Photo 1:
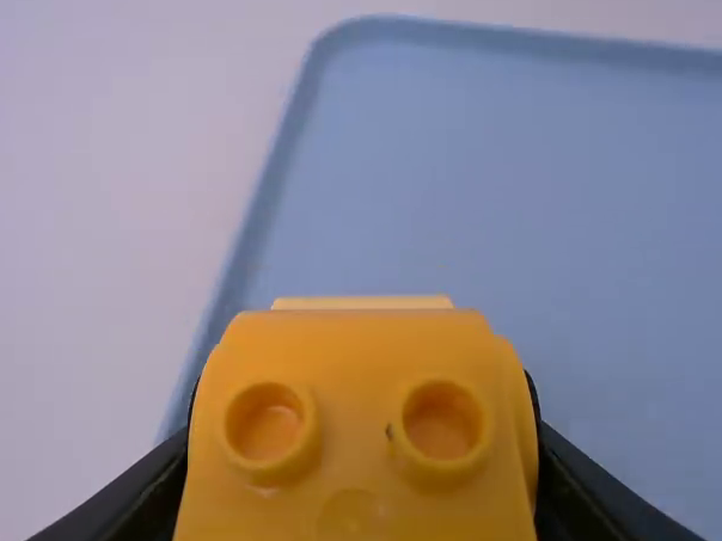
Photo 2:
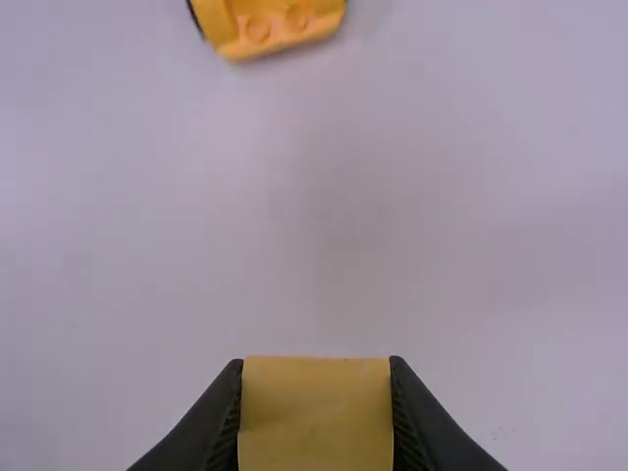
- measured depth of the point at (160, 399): 21.4 cm.
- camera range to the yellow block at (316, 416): 7.8 cm.
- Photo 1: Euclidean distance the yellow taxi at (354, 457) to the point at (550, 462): 3.2 cm.
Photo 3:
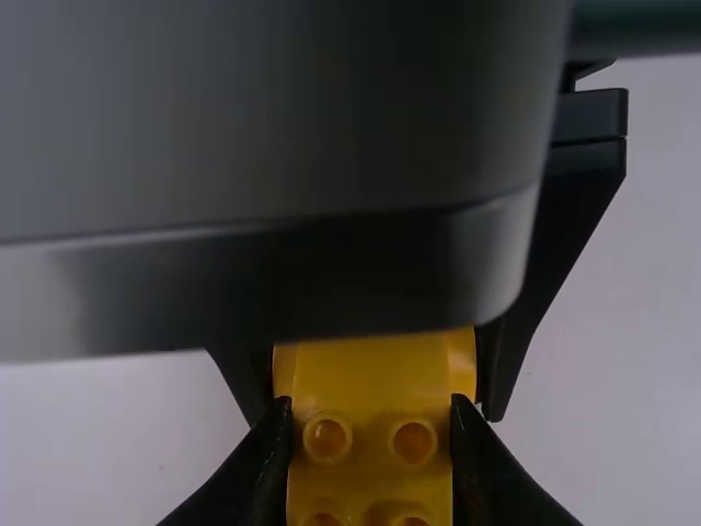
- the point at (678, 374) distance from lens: 13.9 cm.
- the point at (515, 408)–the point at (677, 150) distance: 11.4 cm.
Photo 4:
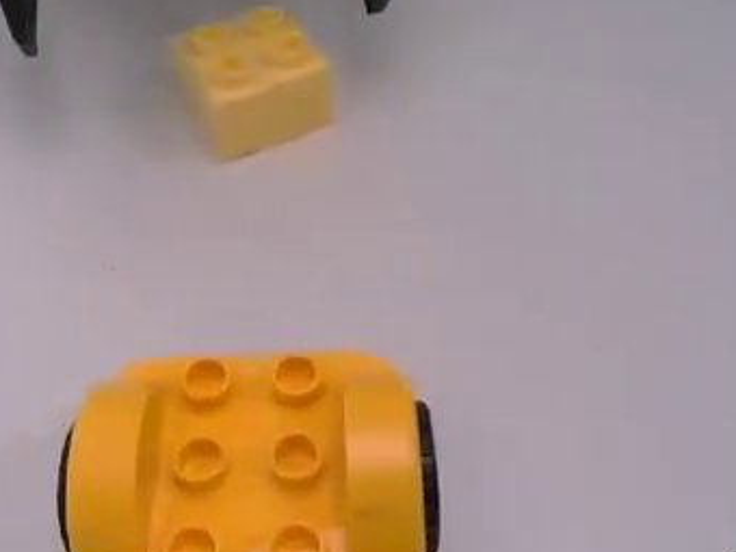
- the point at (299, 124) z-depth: 22.4 cm.
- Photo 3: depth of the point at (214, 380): 14.4 cm.
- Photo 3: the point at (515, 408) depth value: 13.8 cm.
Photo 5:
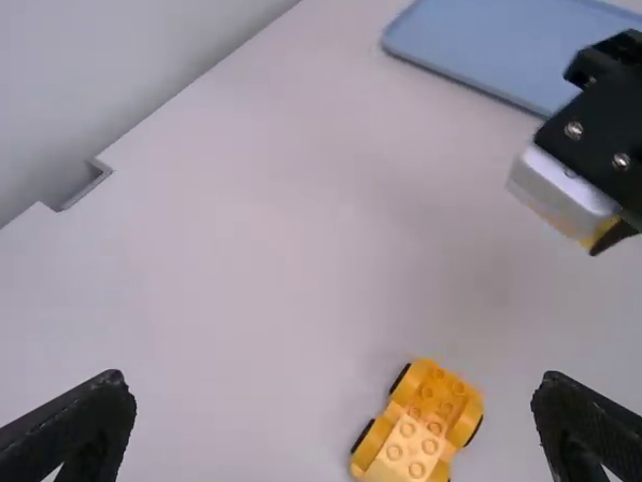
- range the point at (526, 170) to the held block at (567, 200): 1.9 cm.
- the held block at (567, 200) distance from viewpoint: 15.7 cm.
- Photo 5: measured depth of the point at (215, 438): 29.2 cm.
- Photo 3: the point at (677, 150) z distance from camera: 15.8 cm.
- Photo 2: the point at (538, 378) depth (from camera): 21.0 cm.
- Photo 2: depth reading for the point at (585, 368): 20.8 cm.
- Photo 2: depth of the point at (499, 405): 21.5 cm.
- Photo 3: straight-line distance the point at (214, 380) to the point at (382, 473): 8.3 cm.
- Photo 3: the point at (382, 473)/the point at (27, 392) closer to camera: The point at (382, 473).
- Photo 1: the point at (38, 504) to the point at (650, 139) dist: 26.2 cm.
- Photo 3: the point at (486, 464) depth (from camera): 6.4 cm.
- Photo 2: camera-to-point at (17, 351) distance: 20.6 cm.
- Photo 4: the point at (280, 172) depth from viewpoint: 21.8 cm.
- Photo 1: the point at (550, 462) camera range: 7.4 cm.
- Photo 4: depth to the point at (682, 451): 16.5 cm.
